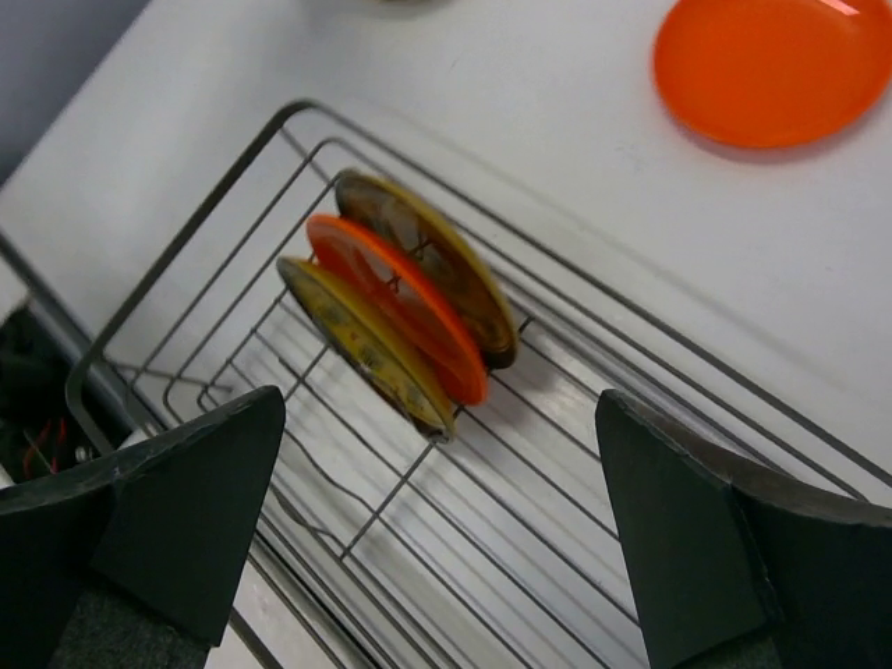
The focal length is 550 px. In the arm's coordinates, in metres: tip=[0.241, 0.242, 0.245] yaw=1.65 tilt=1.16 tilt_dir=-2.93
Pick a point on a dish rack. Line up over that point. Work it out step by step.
Dish rack: at (558, 418)
Going straight down, the gripper lands at: (549, 449)
Offset right in the picture ≈ 0.007 m
Offset up in the picture ≈ 0.021 m
Picture right, in the arm's axes = (cos(yaw), sin(yaw)) = (cos(1.65), sin(1.65)) = (-0.079, 0.997)
Picture up, in the arm's axes = (-sin(yaw), cos(yaw)) = (-0.997, -0.079)
Move = offset right * picture right + offset up * picture up = 0.007 * (-0.079, 0.997) + 0.021 * (-0.997, -0.079) = (-0.021, 0.005) m
Goal = tip + move = (0.241, 0.242) + (-0.021, 0.005) = (0.220, 0.247) m
Distance to move = sqrt((-0.021)^2 + 0.005^2) = 0.022 m
Already lined up (within 0.02 m)? 0.022 >= 0.02, so no
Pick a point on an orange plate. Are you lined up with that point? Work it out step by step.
Orange plate: at (774, 70)
Going straight down, the gripper lands at: (549, 449)
Offset right in the picture ≈ 0.166 m
Offset up in the picture ≈ 0.253 m
Picture right, in the arm's axes = (cos(yaw), sin(yaw)) = (cos(1.65), sin(1.65)) = (-0.079, 0.997)
Picture up, in the arm's axes = (-sin(yaw), cos(yaw)) = (-0.997, -0.079)
Move = offset right * picture right + offset up * picture up = 0.166 * (-0.079, 0.997) + 0.253 * (-0.997, -0.079) = (-0.265, 0.146) m
Goal = tip + move = (0.241, 0.242) + (-0.265, 0.146) = (-0.024, 0.388) m
Distance to move = sqrt((-0.265)^2 + 0.146^2) = 0.303 m
Lined up (within 0.02 m)? 0.303 >= 0.02, so no
